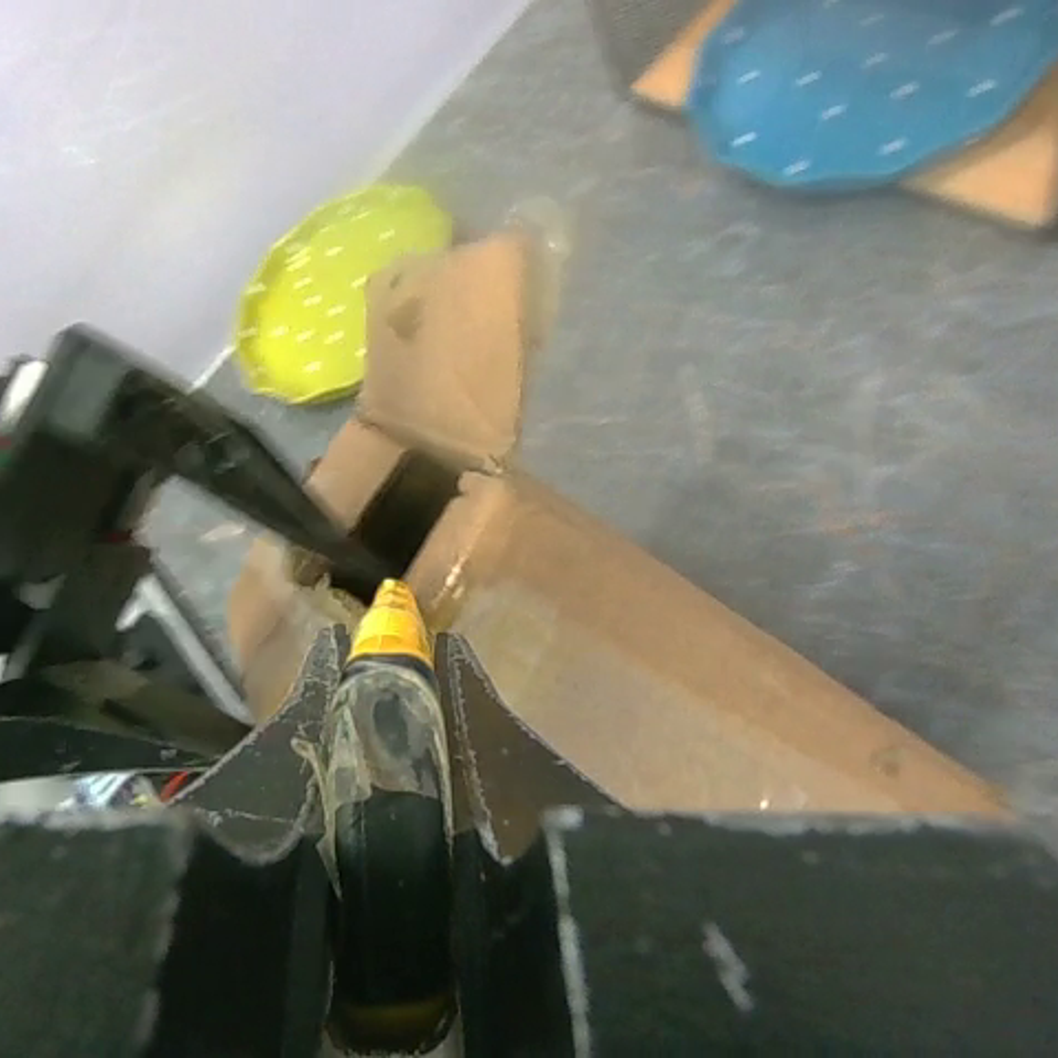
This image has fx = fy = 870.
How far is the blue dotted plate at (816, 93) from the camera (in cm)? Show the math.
Real size ≈ 17.6 cm
Edge pixels: (691, 95), (1026, 95)
Apparent size = 1026 - 691 = 335 px
Distance from the camera = focal length * real size / apparent size = 870 * 17.6 / 335 = 45.7 cm
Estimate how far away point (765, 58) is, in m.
0.529
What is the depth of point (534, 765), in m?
0.088
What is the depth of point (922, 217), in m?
0.465
